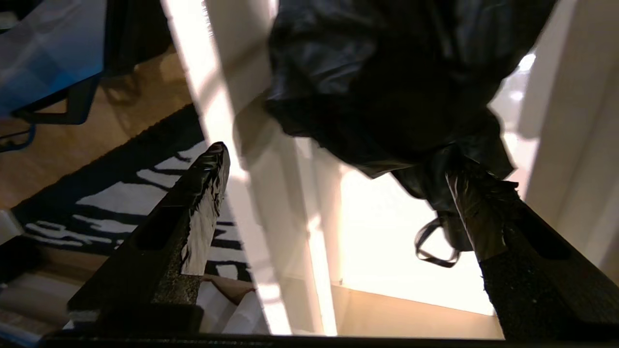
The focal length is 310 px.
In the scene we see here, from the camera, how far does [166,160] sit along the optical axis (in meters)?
0.793

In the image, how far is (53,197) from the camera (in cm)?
107.9

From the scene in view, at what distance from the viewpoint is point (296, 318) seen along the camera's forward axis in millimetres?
250

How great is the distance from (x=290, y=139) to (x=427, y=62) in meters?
0.096

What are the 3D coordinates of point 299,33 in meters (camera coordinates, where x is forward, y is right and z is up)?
(0.134, -0.004, 0.061)

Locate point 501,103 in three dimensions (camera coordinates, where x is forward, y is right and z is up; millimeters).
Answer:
(225, 139, 52)

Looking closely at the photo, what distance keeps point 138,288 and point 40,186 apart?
4.408 ft

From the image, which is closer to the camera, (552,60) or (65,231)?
(552,60)

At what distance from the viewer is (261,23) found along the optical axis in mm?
167

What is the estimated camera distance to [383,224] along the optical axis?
0.314 meters

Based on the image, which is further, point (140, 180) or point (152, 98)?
point (140, 180)

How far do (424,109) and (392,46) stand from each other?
41 mm

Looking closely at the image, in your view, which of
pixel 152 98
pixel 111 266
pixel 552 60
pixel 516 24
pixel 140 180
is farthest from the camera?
pixel 140 180

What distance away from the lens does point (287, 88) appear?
14.1cm

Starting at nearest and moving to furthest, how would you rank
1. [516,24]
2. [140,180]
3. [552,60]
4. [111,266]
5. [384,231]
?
[111,266] < [516,24] < [552,60] < [384,231] < [140,180]

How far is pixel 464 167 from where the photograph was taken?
0.394 feet

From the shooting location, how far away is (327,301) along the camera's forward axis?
29.8 cm

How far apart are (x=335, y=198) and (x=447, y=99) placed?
14.8cm

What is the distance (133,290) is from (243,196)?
0.371 ft

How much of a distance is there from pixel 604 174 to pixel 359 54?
0.676 feet

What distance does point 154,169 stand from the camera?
0.828m

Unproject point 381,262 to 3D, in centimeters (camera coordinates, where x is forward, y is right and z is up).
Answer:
(34.3, 7.9, -9.6)
